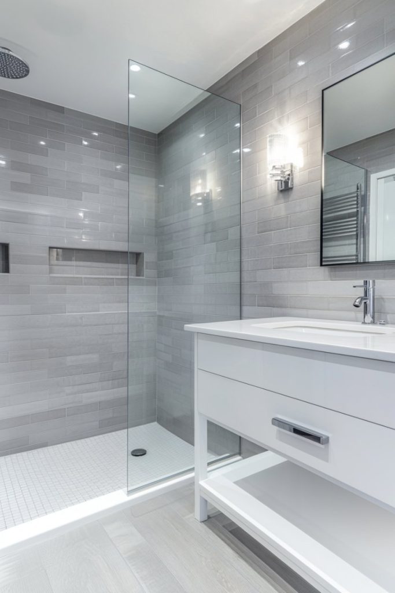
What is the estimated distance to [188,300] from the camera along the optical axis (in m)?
2.05

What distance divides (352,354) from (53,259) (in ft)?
7.80

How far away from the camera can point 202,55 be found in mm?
2113

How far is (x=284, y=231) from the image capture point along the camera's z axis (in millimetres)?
1932

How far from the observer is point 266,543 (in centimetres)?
126

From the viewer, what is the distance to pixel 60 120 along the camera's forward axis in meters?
2.71

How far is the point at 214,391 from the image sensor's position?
4.99 feet

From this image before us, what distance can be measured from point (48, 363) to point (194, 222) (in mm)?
1556

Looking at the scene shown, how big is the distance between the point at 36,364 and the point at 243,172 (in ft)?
6.48

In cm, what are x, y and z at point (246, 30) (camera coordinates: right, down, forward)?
(26, -142, 191)

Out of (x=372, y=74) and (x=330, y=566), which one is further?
(x=372, y=74)

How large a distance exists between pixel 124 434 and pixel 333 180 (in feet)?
7.91

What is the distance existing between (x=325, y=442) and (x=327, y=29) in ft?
5.98

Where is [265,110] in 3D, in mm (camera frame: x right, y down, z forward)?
(389, -1061, 2043)

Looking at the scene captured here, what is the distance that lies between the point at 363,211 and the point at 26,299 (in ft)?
7.34

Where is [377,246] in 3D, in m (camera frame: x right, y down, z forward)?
(0.75, -0.21, 1.48)

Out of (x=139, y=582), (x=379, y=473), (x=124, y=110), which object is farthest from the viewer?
(x=124, y=110)

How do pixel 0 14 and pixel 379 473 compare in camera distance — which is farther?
pixel 0 14

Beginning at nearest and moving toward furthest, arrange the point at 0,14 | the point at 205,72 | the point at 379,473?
the point at 379,473 → the point at 0,14 → the point at 205,72

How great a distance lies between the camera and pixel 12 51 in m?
2.07

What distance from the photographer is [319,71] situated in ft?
5.67

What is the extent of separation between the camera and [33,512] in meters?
1.81

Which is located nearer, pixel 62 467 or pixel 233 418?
pixel 233 418
